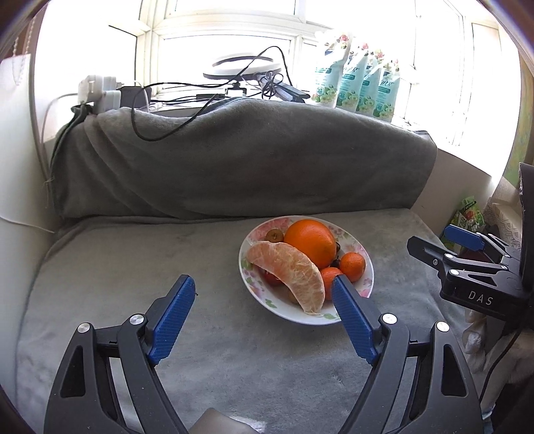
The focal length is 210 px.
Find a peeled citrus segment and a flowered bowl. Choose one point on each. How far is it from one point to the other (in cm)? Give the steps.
Peeled citrus segment: pixel (280, 259), depth ≈ 22.2 cm
Flowered bowl: pixel (273, 297), depth ≈ 22.1 cm
Gap in the image plane ≈ 4.4 cm
Depth gap = 22.2 - 22.1 = 0.1 cm
Distance = √(gap in the image plane² + depth gap²) = √(4.4² + 0.1²) = 4.4 cm
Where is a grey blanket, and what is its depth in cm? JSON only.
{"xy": [249, 157], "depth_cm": 27.8}
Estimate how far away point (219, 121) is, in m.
0.235
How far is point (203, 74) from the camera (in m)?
0.459
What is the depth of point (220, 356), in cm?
17.5
